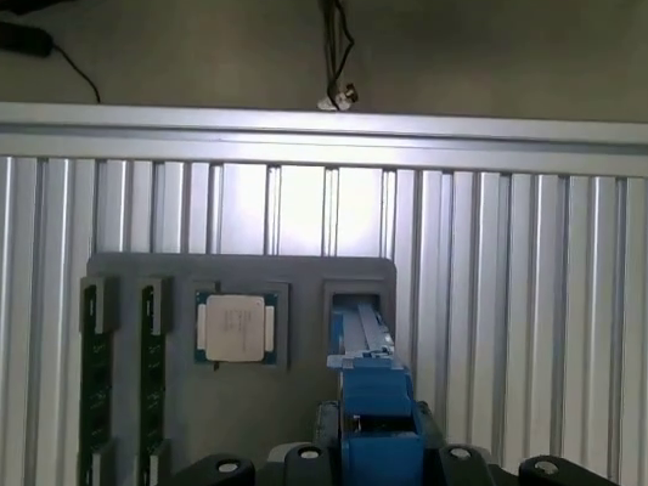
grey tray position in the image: (x=311, y=278)
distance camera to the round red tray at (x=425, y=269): No round red tray visible
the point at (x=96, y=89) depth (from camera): 1.159 metres
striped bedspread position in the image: Can't see any striped bedspread
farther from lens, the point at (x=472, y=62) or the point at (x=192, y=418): The point at (x=472, y=62)
